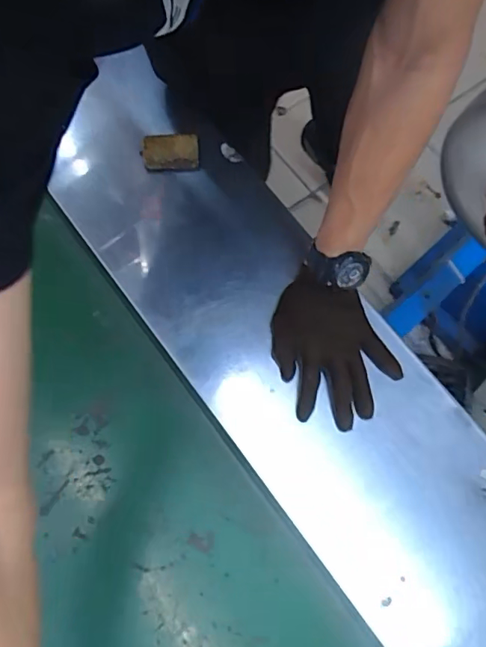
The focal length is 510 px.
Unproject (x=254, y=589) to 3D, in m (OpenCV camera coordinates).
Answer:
(0.012, 0.276, 0.533)

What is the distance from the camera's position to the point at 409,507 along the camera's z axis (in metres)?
0.54

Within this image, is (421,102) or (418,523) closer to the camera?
(421,102)

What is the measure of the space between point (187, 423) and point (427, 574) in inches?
11.70

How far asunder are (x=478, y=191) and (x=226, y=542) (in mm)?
518

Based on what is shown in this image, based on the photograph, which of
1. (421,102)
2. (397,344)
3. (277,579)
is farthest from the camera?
(397,344)

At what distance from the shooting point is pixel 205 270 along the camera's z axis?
624 mm

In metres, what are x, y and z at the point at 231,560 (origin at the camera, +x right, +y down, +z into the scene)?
(-0.012, 0.250, 0.543)

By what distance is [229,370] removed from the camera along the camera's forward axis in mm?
580

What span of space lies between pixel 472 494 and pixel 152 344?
39.4 cm

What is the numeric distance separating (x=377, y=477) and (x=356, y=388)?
0.10m

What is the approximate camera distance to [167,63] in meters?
0.67

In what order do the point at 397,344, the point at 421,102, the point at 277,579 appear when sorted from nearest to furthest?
1. the point at 421,102
2. the point at 277,579
3. the point at 397,344

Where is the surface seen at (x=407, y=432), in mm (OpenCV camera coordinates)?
(181, 120, 568)

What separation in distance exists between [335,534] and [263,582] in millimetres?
90

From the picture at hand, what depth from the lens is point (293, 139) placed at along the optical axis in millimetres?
1400

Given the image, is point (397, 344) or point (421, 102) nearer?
point (421, 102)

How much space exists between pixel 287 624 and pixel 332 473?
0.16m

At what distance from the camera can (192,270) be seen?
2.041 ft

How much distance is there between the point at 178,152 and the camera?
65.5cm

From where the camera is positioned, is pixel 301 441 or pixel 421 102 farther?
pixel 301 441

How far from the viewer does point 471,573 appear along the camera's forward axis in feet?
1.72

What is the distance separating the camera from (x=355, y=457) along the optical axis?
560 mm
